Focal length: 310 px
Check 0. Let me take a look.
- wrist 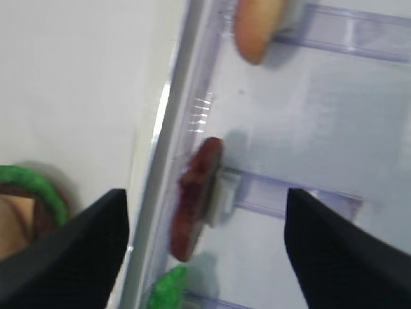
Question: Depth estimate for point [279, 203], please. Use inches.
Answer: 11.1

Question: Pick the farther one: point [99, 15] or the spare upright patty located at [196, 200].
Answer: point [99, 15]

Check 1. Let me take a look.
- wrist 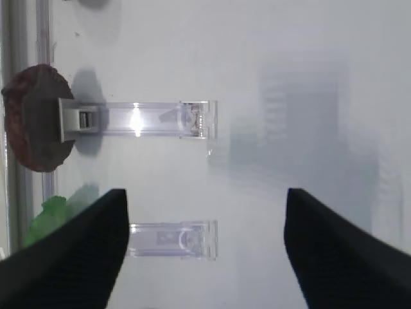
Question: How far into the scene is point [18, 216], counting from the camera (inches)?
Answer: 12.9

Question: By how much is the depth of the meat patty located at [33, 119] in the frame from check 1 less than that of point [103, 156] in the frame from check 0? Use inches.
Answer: 2.7

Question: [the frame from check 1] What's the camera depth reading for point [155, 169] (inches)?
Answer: 12.7

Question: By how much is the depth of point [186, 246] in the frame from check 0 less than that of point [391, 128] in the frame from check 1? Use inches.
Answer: 4.2

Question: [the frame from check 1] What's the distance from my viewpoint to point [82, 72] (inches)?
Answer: 12.4

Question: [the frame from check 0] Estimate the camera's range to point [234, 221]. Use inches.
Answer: 11.5

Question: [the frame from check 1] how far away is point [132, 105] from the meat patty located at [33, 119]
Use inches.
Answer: 3.9

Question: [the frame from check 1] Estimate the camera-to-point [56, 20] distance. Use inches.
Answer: 12.2

